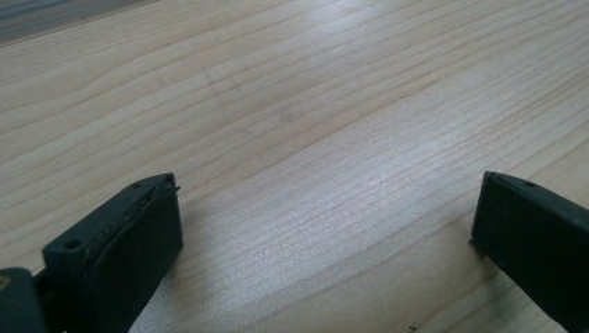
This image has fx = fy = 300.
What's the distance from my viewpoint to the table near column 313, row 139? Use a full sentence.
The depth of the table near column 313, row 139 is 4.5 in.
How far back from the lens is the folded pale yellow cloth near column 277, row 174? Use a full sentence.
The camera can't see the folded pale yellow cloth from here.
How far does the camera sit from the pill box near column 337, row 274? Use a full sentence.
There isn't a pill box in this view.
